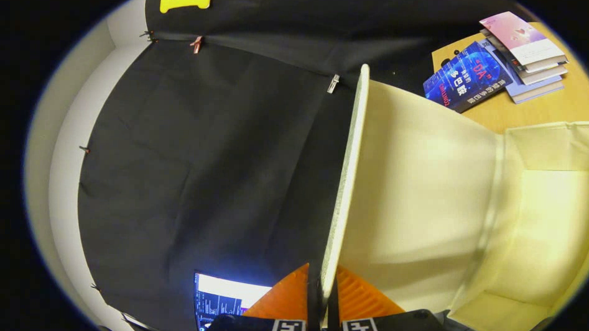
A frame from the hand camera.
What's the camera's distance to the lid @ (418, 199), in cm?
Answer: Around 14.1 cm.
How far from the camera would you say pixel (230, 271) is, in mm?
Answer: Around 672 mm.
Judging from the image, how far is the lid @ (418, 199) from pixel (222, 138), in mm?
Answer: Around 698 mm.
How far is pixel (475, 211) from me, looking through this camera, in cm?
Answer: Around 14.3 cm.
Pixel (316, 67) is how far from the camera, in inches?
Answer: Around 30.1 in.
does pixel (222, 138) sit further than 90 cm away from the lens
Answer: No.
